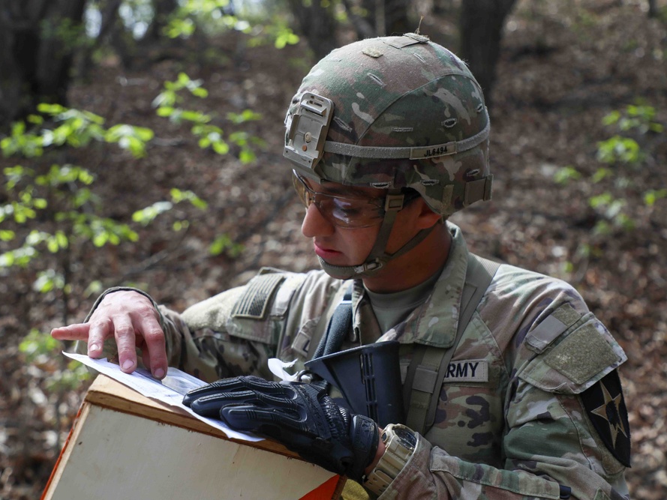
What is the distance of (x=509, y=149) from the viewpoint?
837 cm

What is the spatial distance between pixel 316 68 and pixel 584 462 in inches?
56.5

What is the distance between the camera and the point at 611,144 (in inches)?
227

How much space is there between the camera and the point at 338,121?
2.03 meters

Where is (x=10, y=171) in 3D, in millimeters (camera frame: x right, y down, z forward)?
(-2062, -504, 4236)

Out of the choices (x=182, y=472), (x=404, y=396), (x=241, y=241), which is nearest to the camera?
(x=182, y=472)

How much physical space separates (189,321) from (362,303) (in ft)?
2.13

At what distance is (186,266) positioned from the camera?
623cm

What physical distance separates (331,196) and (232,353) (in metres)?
0.72

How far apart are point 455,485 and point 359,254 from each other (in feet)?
2.44

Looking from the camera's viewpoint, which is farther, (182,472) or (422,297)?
(422,297)

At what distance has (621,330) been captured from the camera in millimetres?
5225

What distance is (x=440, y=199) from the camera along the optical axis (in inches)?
82.6

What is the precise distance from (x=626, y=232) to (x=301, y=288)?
5011mm

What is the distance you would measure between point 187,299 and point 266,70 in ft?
23.6

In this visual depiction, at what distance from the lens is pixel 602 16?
14.2 metres

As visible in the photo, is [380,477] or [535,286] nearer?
[380,477]

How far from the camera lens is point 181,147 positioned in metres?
8.91

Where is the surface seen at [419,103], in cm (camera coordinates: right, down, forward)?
(26, -45, 201)

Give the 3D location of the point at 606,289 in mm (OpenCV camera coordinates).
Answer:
(2371, 345, 5662)

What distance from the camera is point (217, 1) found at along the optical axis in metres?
4.71

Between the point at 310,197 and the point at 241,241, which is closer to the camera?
the point at 310,197

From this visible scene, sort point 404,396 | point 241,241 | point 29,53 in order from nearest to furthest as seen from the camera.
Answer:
point 404,396
point 241,241
point 29,53
